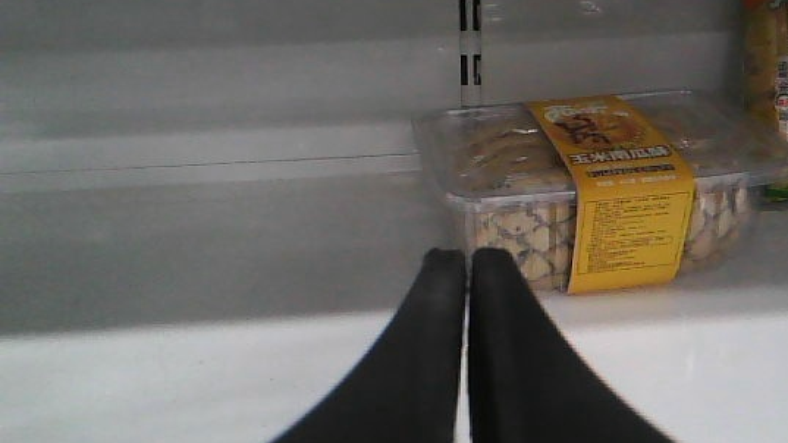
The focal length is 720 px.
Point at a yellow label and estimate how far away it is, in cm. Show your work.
Position in the image: (600, 179)
Edges: (576, 198), (693, 172)
Apparent span = √((693 - 576)² + (198 - 172)²) = 120 px
Actual span ≈ 7.5 cm
Depth = focal length × actual span / apparent span = 720 × 7.5 / 120 = 45.0 cm
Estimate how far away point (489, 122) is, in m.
0.542
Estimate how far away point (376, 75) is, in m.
0.633
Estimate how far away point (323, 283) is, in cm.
50.8
